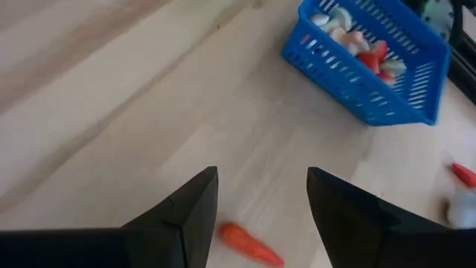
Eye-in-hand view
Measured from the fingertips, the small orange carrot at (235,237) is three inches away.
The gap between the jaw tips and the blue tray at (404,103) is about six inches.
